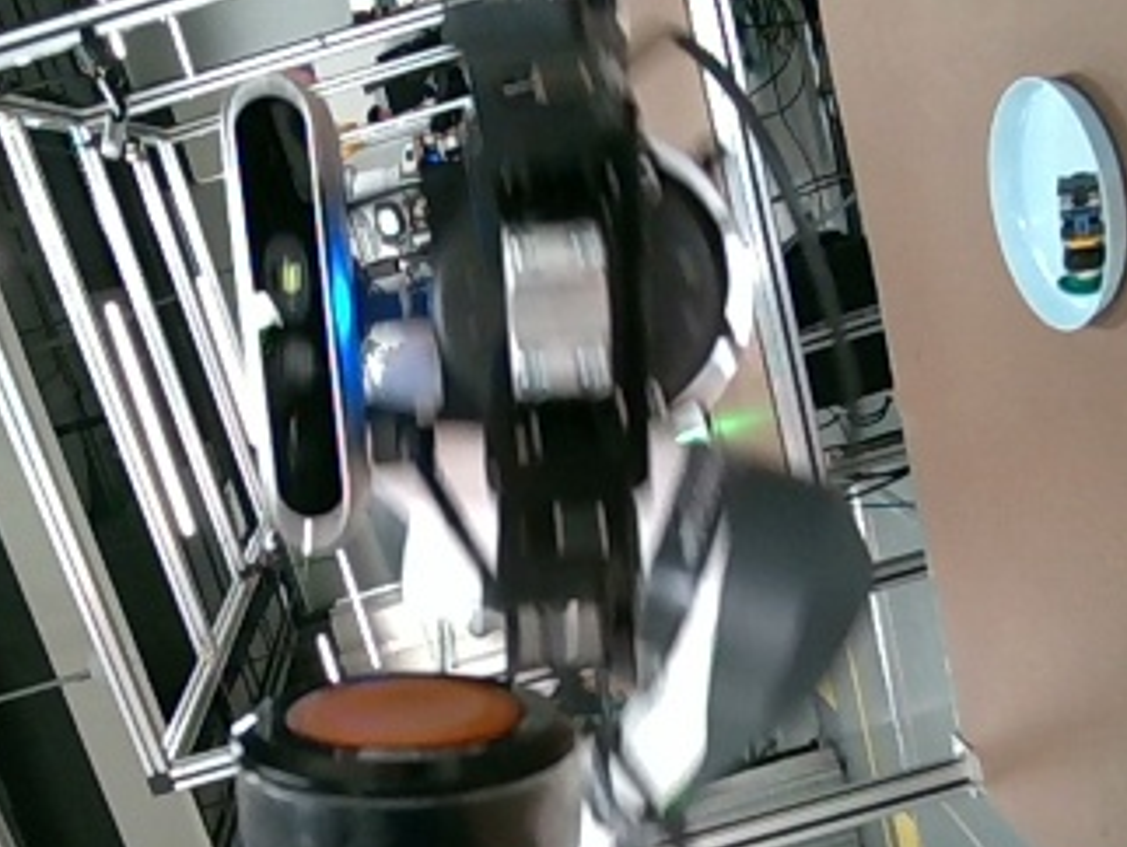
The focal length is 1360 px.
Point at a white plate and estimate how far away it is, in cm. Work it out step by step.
Pixel: (1051, 138)
Endpoints: (1038, 79), (1080, 327)
Span in the image = √((1080 - 1038)² + (327 - 79)²) = 252 px
True span ≈ 18.1 cm
Depth = focal length · true span / span in the image = 1360 · 18.1 / 252 = 97.7 cm
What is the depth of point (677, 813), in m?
0.362
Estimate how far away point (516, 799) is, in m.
0.131
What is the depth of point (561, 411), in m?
0.271
